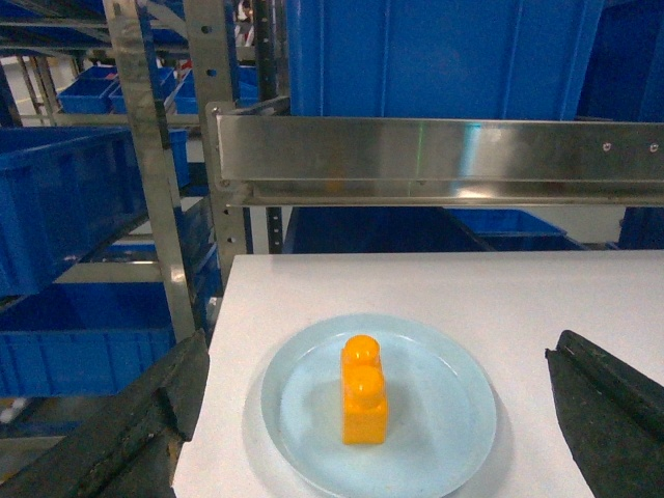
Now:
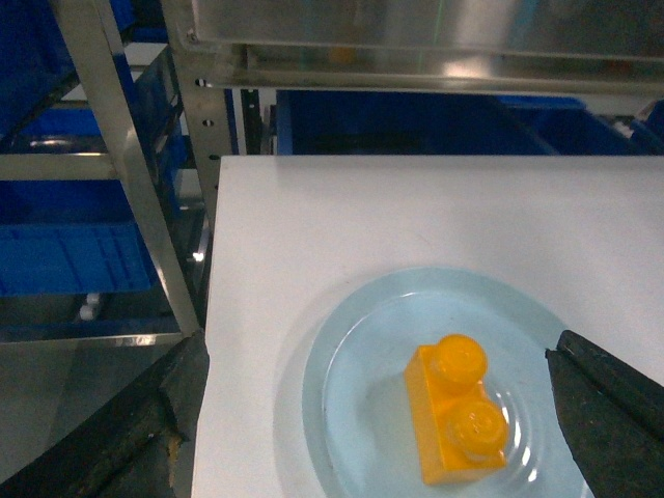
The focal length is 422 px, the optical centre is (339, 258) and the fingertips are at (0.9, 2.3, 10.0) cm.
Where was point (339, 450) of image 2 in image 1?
[287, 423]
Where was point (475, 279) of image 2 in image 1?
[399, 321]
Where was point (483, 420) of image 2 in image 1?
[372, 378]
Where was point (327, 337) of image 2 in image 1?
[286, 355]
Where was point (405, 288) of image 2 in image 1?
[348, 329]
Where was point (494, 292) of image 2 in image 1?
[412, 330]
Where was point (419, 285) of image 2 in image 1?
[359, 327]
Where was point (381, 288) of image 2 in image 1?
[330, 327]
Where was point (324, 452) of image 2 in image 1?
[275, 424]
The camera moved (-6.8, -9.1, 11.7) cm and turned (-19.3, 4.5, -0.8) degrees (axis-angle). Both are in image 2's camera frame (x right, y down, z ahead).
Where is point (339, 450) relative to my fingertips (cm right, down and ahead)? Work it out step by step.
Match in image 1: (287, 423)
Lens distortion: small
Without the rotation = (287, 423) rotated by (19.3, -4.5, 0.8) degrees = (256, 273)
Parallax in y = 273 - 450 = -177 px
Pixels from centre = 273 - 258 = 15 px
Depth = (focal length * move down - pixels from centre * move ahead) / parallax = (422 * (-9.1) - 15 * 11.7) / (-177) = (-3840.2 - 175.5) / (-177) = -4015.7 / (-177) = 22.7 cm
Right of the camera: about 0.0 cm
Down from the camera: about 10.5 cm
Offset = (right, down, depth) - fingertips = (0.0, 10.5, 22.7) - (0.9, 2.3, 10.0) = (-0.9, 8.2, 12.7) cm
Between the fingers? no
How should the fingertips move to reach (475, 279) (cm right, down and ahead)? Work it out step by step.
Match in image 1: (399, 321)
Lens distortion: small
Without the rotation = (399, 321) rotated by (19.3, -4.5, 0.8) degrees = (366, 178)
Parallax in x = 366 - 475 = -109 px
Pixels from centre = 366 - 339 = 27 px
Depth = (focal length * move right - pixels from centre * move ahead) / parallax = (422 * (-6.8) - 27 * 11.7) / (-109) = (-2869.6 - 315.9) / (-109) = -3185.5 / (-109) = 29.2 cm
Right of the camera = (x - centre x) * depth / focal length = (475 - 339) * 29.2 / 422 = 9.4 cm
Down from the camera = (y - centre y) * depth / focal length = (279 - 258) * 29.2 / 422 = 1.5 cm
Offset = (right, down, depth) - fingertips = (9.4, 1.5, 29.2) - (0.9, 2.3, 10.0) = (8.5, -0.8, 19.2) cm
Between the fingers? no
